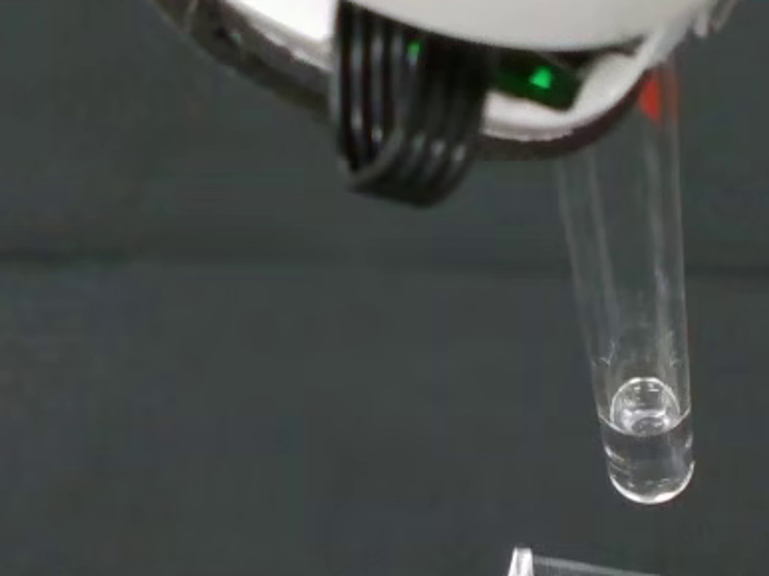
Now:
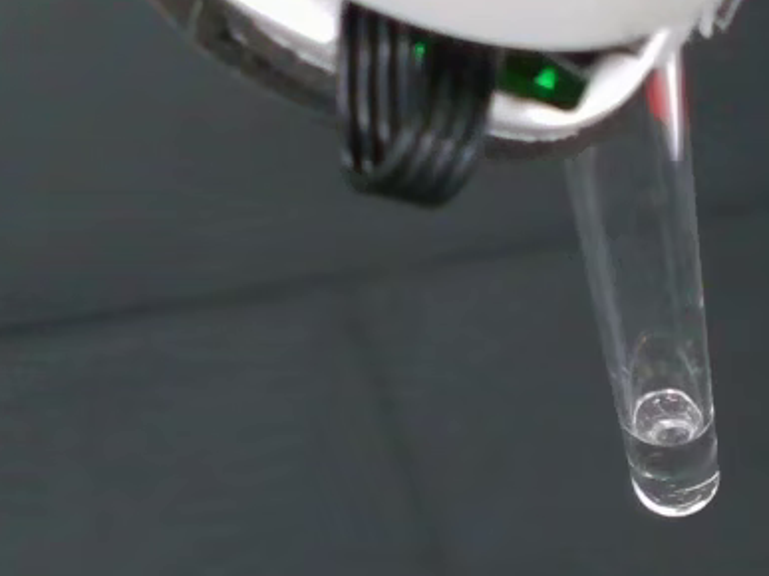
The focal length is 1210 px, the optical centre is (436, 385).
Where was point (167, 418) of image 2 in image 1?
out of view
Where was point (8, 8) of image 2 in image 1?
out of view
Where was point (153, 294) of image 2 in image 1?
out of view
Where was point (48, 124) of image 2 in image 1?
out of view
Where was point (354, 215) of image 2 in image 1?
out of view
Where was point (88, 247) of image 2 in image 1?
out of view
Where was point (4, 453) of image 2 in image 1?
out of view
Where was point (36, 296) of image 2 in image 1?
out of view
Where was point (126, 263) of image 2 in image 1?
out of view
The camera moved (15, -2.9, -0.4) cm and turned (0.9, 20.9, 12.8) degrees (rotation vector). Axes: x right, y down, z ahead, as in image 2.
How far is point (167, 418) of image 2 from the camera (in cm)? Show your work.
Same point in image 1: out of view, so can't triangulate
Depth by eye ≈ 49.5 cm
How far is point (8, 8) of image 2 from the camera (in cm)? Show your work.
Same point in image 1: out of view, so can't triangulate
Depth by eye ≈ 66.7 cm
